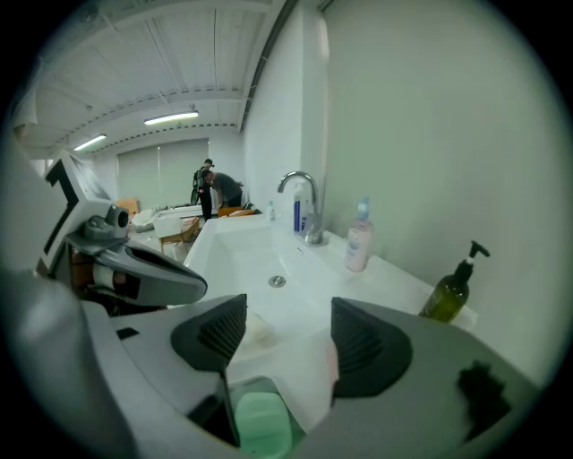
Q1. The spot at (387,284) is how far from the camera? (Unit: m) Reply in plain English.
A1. The estimated depth of the spot at (387,284) from the camera is 0.273 m.

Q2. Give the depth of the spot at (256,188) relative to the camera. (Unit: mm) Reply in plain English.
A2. The spot at (256,188) is at a depth of 1822 mm.

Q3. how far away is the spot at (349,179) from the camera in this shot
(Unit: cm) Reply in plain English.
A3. Seen from the camera, the spot at (349,179) lies at a depth of 58.8 cm.

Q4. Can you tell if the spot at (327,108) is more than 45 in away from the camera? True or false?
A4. False.

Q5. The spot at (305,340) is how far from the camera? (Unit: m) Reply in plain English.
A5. The spot at (305,340) appears at a camera distance of 0.179 m.

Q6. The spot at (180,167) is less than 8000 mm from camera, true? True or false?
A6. True.

